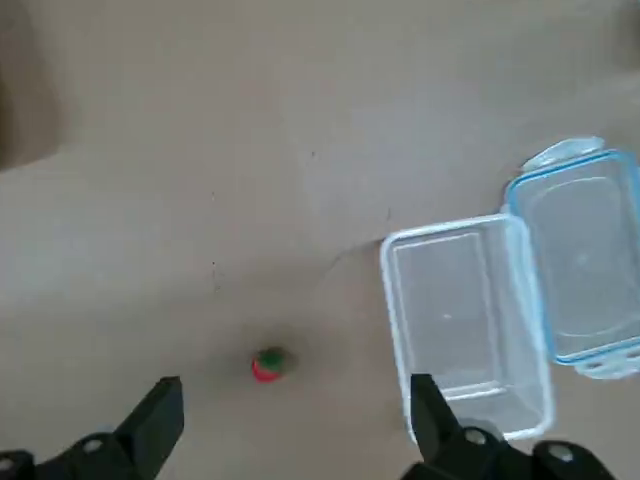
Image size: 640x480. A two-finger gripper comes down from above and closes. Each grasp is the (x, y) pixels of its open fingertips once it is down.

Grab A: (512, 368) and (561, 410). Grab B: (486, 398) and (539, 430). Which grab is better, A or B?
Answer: A

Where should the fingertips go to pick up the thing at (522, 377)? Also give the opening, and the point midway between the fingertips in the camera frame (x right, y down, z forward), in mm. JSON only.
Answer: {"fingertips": [[508, 356], [548, 362]], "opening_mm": 40, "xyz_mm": [207, 118, 384]}

